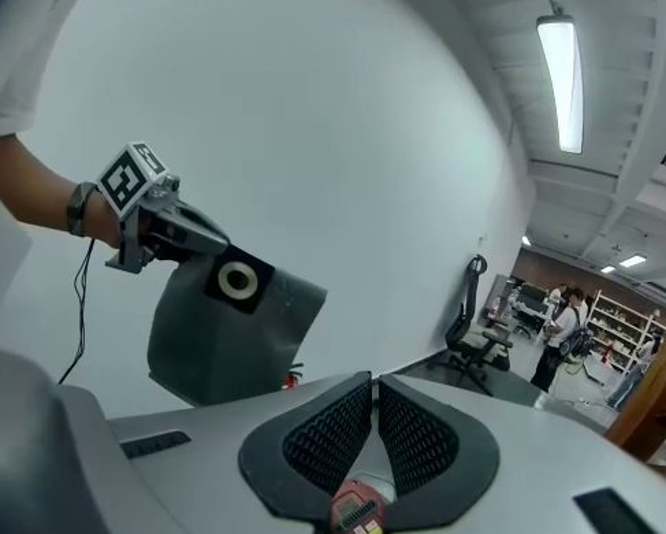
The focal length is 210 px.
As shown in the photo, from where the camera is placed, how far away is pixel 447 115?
839 millimetres

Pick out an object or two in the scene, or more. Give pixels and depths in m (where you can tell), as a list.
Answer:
- dust bag [230, 330]
- round collar [235, 280]: 0.276 m

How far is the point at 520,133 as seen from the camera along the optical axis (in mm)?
1310

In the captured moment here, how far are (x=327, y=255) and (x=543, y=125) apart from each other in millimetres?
2263

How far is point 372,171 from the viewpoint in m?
0.774

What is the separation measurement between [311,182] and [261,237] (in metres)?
0.244

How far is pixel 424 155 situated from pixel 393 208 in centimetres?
32.6

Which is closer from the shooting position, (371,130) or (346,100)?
(346,100)

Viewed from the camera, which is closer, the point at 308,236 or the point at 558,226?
the point at 308,236

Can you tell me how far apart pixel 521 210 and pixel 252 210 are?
2972 millimetres

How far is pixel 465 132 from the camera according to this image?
0.943 m

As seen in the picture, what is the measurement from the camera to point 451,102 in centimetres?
81.8

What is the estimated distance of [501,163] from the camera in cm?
127.0

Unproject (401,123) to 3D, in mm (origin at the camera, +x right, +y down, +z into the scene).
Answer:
(267, -617, 746)

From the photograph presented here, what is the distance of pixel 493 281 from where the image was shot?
203.7 centimetres

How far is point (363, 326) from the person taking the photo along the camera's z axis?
3.520ft

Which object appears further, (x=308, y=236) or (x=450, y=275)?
(x=450, y=275)

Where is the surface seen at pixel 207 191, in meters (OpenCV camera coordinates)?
(-0.365, -0.213, 0.550)
